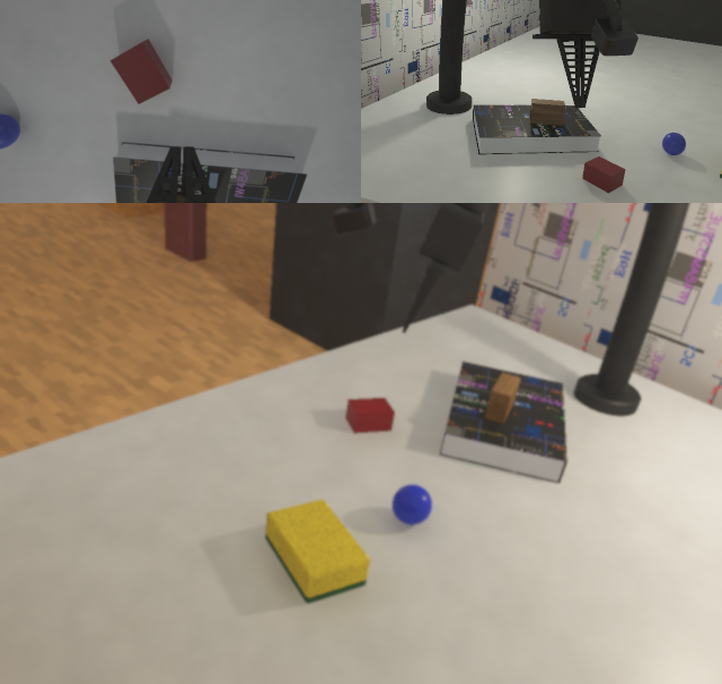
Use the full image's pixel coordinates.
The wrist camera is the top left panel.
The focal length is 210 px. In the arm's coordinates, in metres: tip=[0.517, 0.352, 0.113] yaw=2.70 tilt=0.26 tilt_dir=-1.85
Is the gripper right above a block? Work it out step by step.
Block: pixel (142, 72)
Where the gripper would land: (187, 87)
Offset right in the image: about -0.040 m
Offset up in the image: about 0.023 m
Image right, in the arm's axes = (cos(yaw), sin(yaw)) = (cos(2.70), sin(2.70)) = (-0.904, 0.427)
Image up, in the arm's axes = (-sin(yaw), cos(yaw)) = (-0.427, -0.904)
Move = offset right * image right + offset up * image up = -0.040 * (-0.904, 0.427) + 0.023 * (-0.427, -0.904) = (0.026, -0.038) m
New position = tip + move = (0.517, 0.352) + (0.026, -0.038) = (0.543, 0.314) m
Distance to move = sqrt(0.026^2 + (-0.038)^2) = 0.046 m
Lined up (within 0.02 m)? 0.046 >= 0.02, so no
